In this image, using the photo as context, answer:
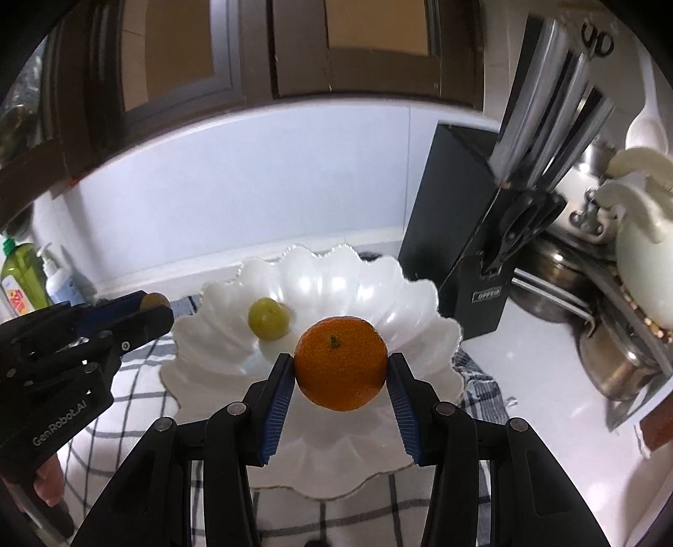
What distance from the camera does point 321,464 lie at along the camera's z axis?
0.562 feet

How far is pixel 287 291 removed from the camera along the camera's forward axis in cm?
32.4

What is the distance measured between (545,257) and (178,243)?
51.4 centimetres

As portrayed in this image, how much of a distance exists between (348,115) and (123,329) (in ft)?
1.047

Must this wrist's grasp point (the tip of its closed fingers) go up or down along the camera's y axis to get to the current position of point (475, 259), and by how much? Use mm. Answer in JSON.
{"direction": "up", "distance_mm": 65}

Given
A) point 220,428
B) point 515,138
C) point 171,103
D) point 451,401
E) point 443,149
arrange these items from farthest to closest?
1. point 171,103
2. point 443,149
3. point 451,401
4. point 515,138
5. point 220,428

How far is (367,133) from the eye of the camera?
0.957 ft

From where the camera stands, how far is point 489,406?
21.6 cm

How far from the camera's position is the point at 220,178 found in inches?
11.41

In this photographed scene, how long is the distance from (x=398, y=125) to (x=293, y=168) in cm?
15.3

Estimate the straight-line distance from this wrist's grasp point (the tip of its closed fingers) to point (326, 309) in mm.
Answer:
195

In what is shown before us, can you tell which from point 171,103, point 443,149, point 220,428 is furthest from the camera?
point 171,103

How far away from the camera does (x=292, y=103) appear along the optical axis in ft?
0.921

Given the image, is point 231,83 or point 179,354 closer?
point 179,354

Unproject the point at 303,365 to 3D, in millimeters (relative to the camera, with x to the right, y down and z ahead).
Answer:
(-16, 33, 109)

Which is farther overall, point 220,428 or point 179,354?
point 179,354

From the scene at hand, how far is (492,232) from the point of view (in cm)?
18.9

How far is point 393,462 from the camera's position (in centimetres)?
14.6

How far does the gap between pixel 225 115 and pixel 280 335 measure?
0.304 metres

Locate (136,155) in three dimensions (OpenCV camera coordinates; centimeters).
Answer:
(-27.1, -17.8, 23.0)

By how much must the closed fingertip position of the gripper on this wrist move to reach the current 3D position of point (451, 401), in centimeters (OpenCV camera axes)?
(8.1, 4.7, 3.9)

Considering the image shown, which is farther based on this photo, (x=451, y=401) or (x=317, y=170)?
(x=317, y=170)

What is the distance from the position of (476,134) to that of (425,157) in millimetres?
143

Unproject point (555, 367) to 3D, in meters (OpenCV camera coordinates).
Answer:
(0.276, 0.100, 0.237)

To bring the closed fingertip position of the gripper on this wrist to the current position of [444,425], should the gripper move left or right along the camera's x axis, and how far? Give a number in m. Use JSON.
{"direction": "right", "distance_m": 0.031}

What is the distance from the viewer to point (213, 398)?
0.218 m

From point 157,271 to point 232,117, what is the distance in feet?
0.866
